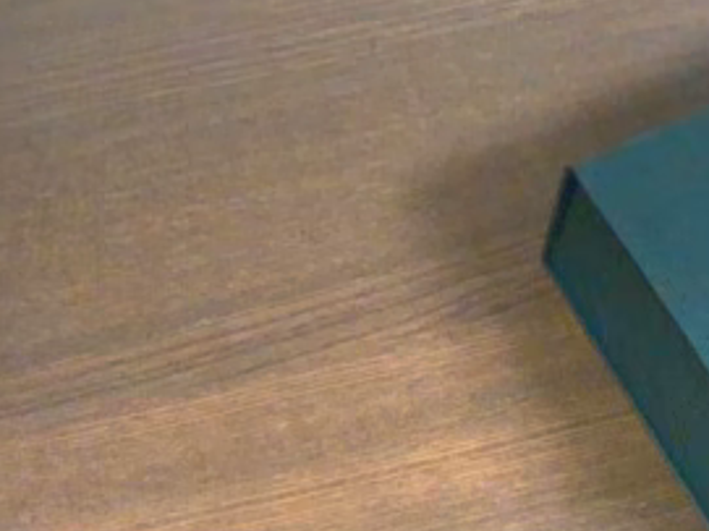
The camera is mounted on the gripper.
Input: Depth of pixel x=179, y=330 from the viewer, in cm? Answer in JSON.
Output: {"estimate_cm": 41.1}
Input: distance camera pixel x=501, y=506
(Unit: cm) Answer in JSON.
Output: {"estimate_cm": 36.2}
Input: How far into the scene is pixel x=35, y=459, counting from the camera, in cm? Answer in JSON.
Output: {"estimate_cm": 38.6}
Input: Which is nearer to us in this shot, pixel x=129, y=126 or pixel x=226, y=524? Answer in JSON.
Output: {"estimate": "pixel x=226, y=524"}
